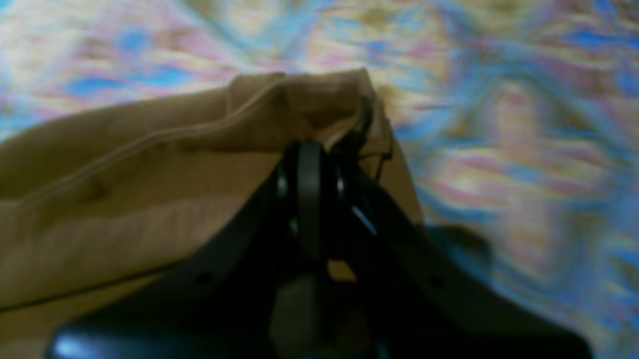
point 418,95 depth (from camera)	140mm.
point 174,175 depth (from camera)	123mm.
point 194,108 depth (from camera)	124mm.
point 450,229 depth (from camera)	130mm.
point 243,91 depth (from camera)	120mm.
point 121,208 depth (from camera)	122mm.
